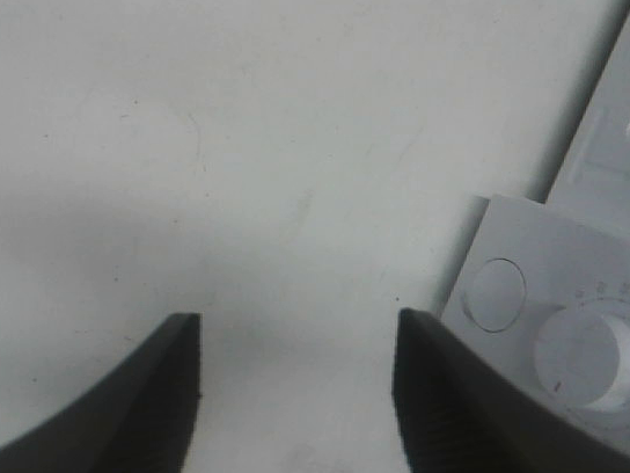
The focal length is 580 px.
farther target (the round knob seen at (x=590, y=357), the flat button seen at (x=497, y=295)) ... The flat button
farther target (the point at (x=134, y=333), the point at (x=149, y=472)) ... The point at (x=134, y=333)
farther target (the point at (x=460, y=176), the point at (x=66, y=278)) ... The point at (x=460, y=176)
measured depth of the point at (x=387, y=91) ... 11 inches
